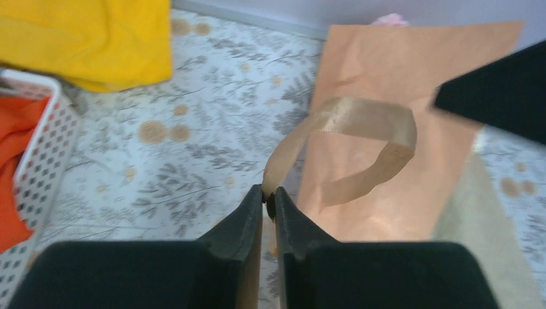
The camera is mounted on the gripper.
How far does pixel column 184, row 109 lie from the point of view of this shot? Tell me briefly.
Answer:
Maybe 16.9 inches.
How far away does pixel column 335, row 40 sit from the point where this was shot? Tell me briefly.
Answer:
Roughly 18.4 inches.
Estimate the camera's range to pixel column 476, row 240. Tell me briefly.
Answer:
17.3 inches or so.
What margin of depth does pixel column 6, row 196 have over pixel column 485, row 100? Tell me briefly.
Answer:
By about 6.0 inches.
